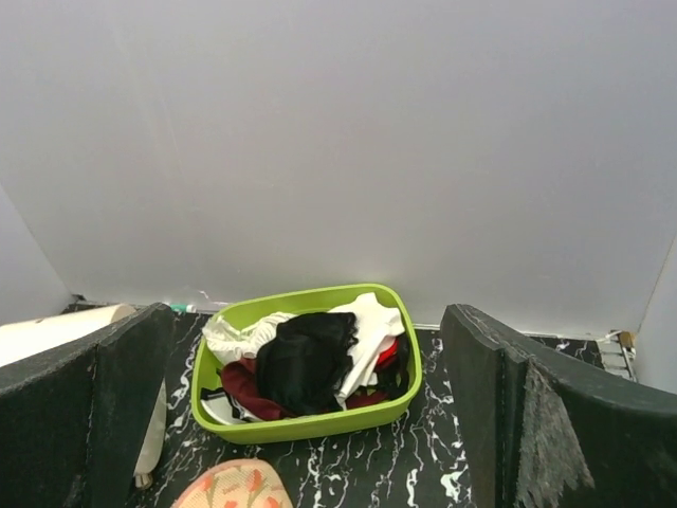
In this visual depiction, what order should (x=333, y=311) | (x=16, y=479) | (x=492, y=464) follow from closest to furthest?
(x=16, y=479)
(x=492, y=464)
(x=333, y=311)

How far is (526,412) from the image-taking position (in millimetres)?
91

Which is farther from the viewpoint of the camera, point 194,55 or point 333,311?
point 333,311

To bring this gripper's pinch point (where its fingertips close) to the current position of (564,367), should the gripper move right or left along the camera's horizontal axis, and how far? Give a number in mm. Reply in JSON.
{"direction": "right", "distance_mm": 55}

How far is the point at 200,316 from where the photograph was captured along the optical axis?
3.137 ft

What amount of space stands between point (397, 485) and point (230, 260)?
0.507m

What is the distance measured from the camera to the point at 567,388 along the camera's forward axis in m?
0.077

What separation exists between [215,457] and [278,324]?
0.775ft

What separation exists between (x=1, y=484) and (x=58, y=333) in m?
0.611

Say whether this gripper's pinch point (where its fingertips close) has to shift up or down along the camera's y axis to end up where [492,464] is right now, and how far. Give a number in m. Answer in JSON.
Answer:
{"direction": "down", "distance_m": 0.031}

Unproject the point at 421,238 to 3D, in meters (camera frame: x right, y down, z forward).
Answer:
(0.139, -0.026, 0.777)

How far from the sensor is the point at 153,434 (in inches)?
26.28

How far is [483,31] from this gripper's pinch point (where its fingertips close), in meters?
0.548

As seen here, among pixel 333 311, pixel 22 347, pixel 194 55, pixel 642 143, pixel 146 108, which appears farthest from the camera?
pixel 333 311

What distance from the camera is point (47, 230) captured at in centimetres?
96.1

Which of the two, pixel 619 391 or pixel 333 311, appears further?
pixel 333 311

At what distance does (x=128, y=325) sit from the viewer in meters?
0.115

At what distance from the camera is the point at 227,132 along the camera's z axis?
73.6 cm

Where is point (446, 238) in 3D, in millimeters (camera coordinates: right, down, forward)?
(179, -25, 766)

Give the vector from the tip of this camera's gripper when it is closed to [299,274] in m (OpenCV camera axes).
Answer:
(-0.065, 0.021, 0.737)

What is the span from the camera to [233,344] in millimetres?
768

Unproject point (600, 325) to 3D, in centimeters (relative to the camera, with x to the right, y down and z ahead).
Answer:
(45.4, 12.4, 79.8)

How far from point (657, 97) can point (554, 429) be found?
2.125 ft

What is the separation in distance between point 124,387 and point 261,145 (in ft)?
2.179

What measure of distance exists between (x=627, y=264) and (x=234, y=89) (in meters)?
0.663

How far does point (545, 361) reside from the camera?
0.093 meters

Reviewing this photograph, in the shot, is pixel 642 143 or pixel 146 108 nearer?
pixel 642 143
